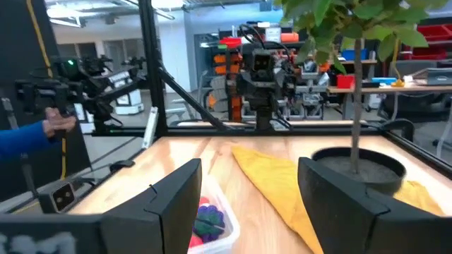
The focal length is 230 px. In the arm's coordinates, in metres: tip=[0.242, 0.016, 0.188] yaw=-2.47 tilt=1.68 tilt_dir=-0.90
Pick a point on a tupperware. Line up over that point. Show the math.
Tupperware: at (211, 222)
Where the gripper would land: below the picture
Error right in the picture ≈ -0.037 m
Error up in the picture ≈ 0.151 m
Picture right, in the arm's axes = (cos(yaw), sin(yaw)) = (cos(-2.47), sin(-2.47)) = (-0.783, -0.622)
Picture up, in the arm's axes = (-sin(yaw), cos(yaw)) = (0.622, -0.783)
Move = error right * picture right + error up * picture up = -0.037 * (-0.783, -0.622) + 0.151 * (0.622, -0.783) = (0.123, -0.095) m
Goal = tip + move = (0.242, 0.016) + (0.123, -0.095) = (0.365, -0.079) m
Length of the move = sqrt(0.123^2 + (-0.095)^2) = 0.155 m
Already lined up (within 0.02 m)? 0.155 >= 0.02, so no
